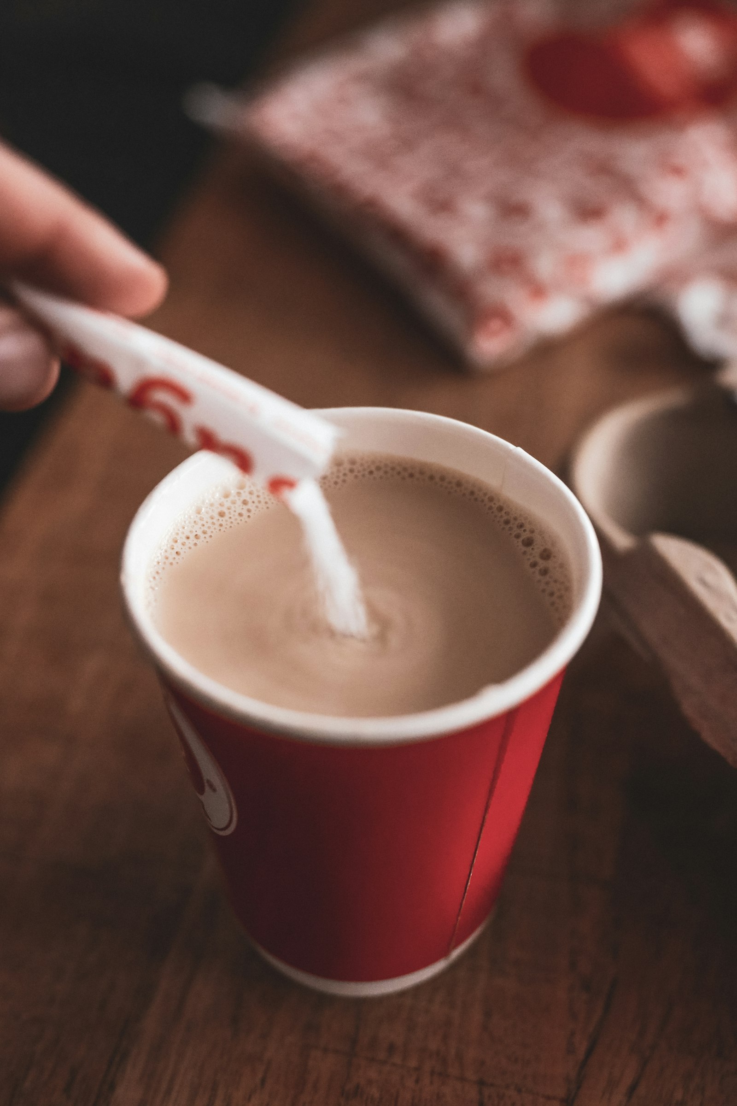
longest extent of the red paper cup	97 millimeters.
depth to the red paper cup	211 millimeters.
